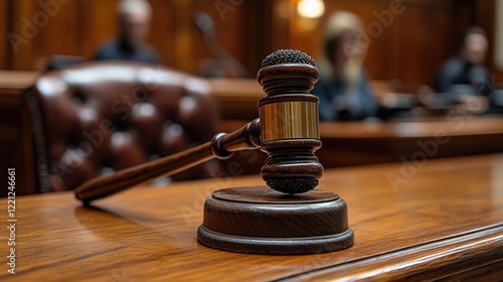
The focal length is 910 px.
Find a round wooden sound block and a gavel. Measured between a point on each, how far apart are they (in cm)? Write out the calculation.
Round wooden sound block: pixel (276, 223), depth ~ 60.3 cm
Gavel: pixel (281, 172), depth ~ 63.0 cm
Gap in the image plane ~ 3.3 cm
Depth gap = 63.0 - 60.3 = 2.7 cm
Straight-line distance = sqrt(gap in the image plane**2 + depth gap**2) = sqrt(3.3**2 + 2.7**2) = 4.3 cm
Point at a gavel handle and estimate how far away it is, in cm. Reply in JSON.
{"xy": [171, 163], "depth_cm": 70.8}
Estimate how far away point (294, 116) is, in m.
0.629
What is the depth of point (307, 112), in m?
0.632
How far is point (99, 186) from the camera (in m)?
0.794
